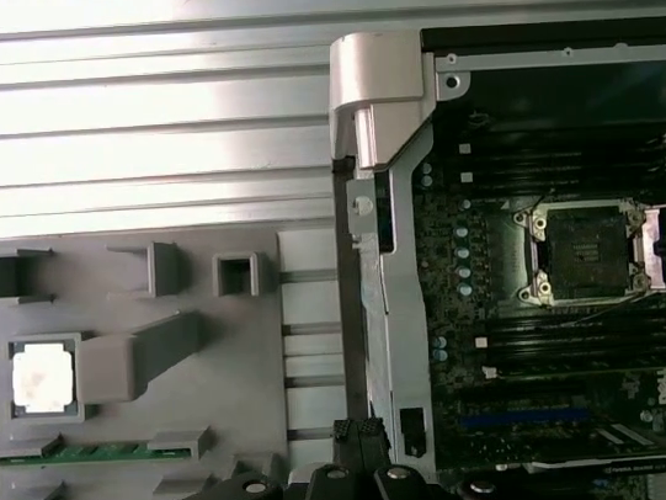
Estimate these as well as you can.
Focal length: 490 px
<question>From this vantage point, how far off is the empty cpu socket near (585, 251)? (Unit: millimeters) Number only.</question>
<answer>353</answer>
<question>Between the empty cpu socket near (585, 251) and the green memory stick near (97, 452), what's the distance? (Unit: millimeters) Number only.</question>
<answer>378</answer>
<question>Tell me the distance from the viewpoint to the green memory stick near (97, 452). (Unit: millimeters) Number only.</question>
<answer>345</answer>
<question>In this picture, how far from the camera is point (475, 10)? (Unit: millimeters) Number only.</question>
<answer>379</answer>
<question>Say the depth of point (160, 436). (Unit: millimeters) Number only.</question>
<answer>354</answer>
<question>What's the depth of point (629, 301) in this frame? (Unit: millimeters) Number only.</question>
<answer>352</answer>
